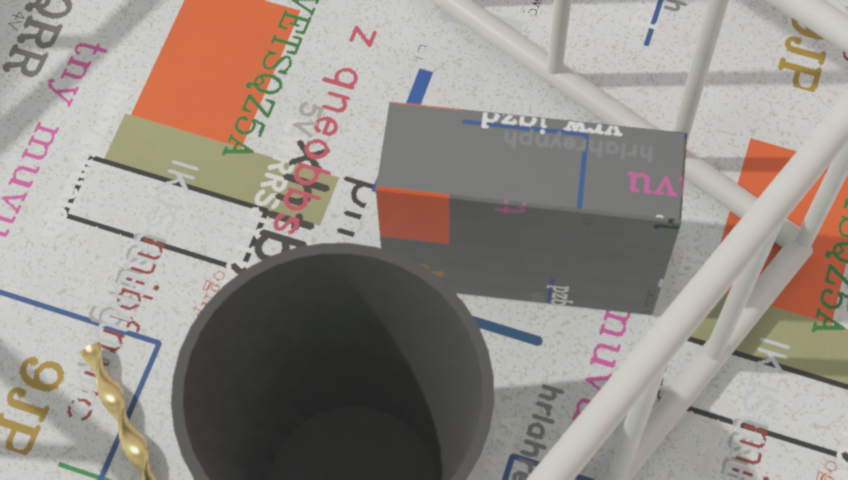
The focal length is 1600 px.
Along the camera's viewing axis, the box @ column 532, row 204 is 443 millimetres out.
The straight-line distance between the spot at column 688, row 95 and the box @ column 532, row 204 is 70 millimetres.
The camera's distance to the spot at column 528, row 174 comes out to 446 millimetres.
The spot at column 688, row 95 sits 479 millimetres from the camera.
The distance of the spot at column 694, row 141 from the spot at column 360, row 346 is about 145 millimetres.
